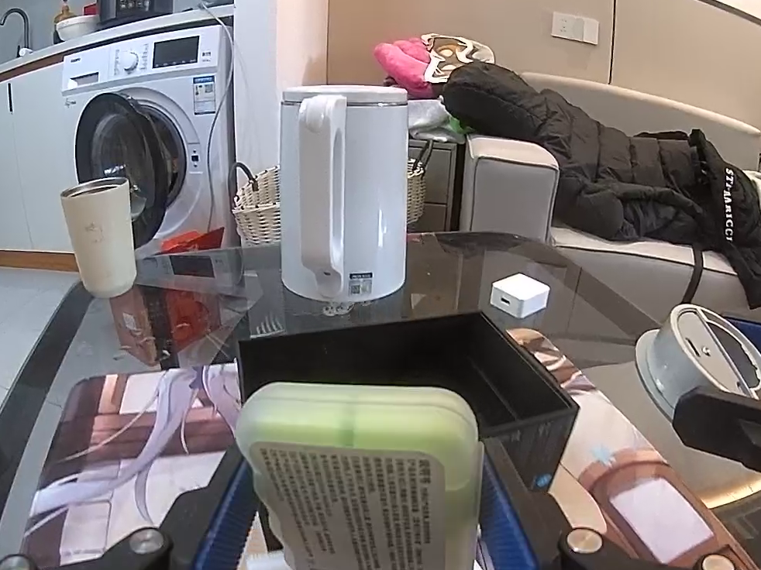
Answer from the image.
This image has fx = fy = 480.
How wide is the white kettle, so I know how far to open the claw?
Options: 9.5 cm | 13.4 cm
13.4 cm

I'd like to know which is nearer the camera: the black box or the white kettle.
Options: the white kettle | the black box
the black box

